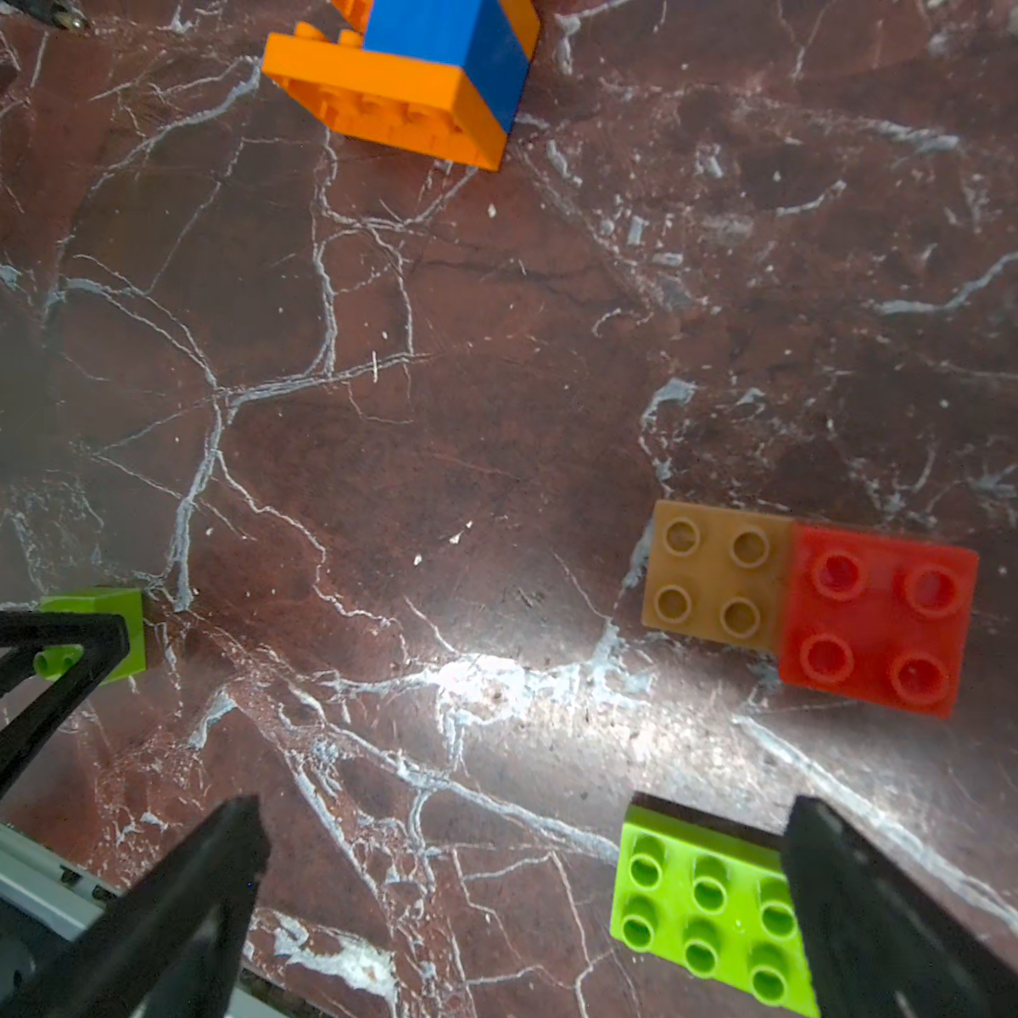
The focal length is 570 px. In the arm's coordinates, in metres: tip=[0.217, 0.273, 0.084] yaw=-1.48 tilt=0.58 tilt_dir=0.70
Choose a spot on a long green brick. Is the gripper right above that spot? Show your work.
Long green brick: pixel (696, 898)
Going straight down, the gripper lands at: (614, 690)
Error right in the picture ~ 0.023 m
Error up in the picture ~ -0.044 m
Picture right, in the arm's axes = (cos(yaw), sin(yaw)) = (cos(-1.48), sin(-1.48)) = (0.091, -0.996)
Picture up, in the arm's axes = (-sin(yaw), cos(yaw)) = (0.996, 0.091)
Move = error right * picture right + error up * picture up = 0.023 * (0.091, -0.996) + (-0.044) * (0.996, 0.091) = (-0.042, -0.027) m
Target = tip + move = (0.217, 0.273) + (-0.042, -0.027) = (0.175, 0.246) m
Distance to move = sqrt((-0.042)**2 + (-0.027)**2) = 0.050 m
Lined up (within 0.02 m)? 0.050 >= 0.02, so no
